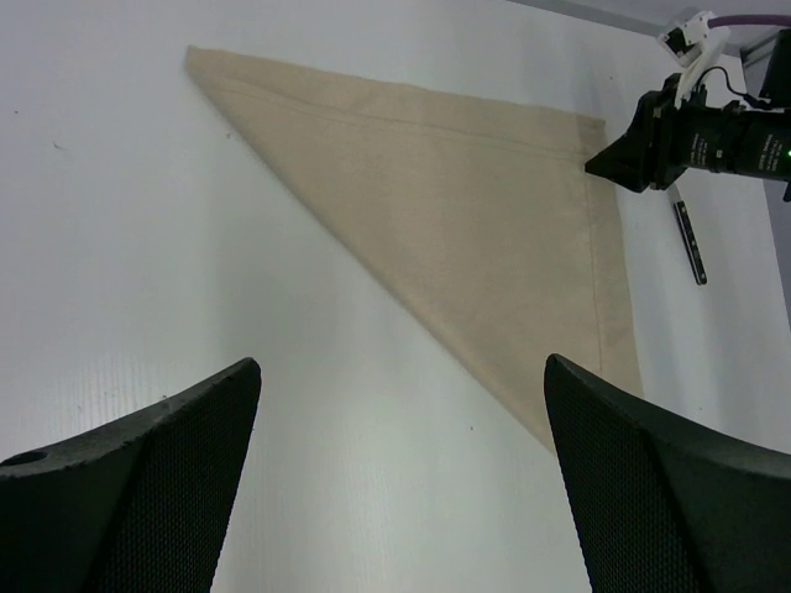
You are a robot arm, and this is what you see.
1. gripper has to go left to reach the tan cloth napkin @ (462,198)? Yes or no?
no
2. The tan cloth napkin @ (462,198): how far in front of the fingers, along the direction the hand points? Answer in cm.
The tan cloth napkin @ (462,198): 33 centimeters.
